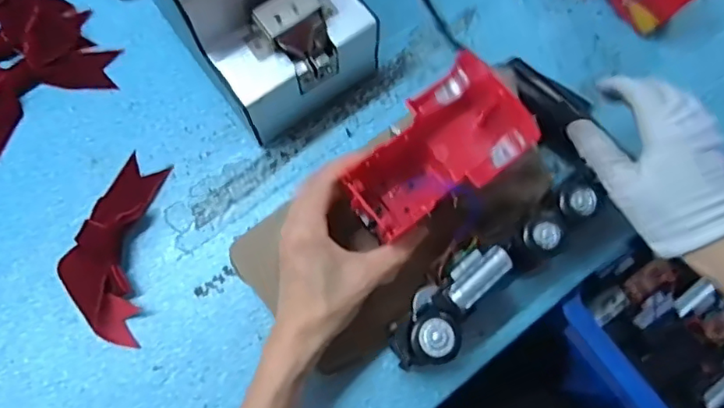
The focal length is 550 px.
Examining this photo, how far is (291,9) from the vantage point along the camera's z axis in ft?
1.31

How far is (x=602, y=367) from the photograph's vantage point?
0.45 metres

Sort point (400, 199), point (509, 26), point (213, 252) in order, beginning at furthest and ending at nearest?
point (509, 26), point (213, 252), point (400, 199)

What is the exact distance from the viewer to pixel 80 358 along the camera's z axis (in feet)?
1.41

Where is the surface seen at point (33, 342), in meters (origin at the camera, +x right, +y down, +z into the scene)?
(-0.259, 0.108, 0.432)

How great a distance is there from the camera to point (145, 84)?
501 millimetres

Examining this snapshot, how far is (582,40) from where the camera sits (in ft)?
1.66

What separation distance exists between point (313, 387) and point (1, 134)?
1.146 feet

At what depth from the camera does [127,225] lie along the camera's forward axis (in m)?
0.44

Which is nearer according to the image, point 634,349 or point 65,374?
point 65,374

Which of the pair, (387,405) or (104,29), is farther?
(104,29)

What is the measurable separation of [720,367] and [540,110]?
32.9 centimetres

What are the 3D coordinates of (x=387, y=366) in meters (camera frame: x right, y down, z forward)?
(0.020, 0.126, 0.428)

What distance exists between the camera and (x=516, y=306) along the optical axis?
0.44 m

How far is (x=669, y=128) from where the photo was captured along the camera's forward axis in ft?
1.20

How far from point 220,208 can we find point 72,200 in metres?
0.12

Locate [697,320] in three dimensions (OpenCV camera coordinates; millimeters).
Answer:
(324, 112, 531)

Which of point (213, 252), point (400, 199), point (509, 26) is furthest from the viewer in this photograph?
point (509, 26)

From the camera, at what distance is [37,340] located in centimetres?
43.2

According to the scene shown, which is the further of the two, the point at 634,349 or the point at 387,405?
the point at 634,349

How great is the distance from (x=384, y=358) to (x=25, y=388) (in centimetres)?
27.7

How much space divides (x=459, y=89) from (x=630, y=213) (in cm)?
14.7

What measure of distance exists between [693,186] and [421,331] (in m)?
0.20
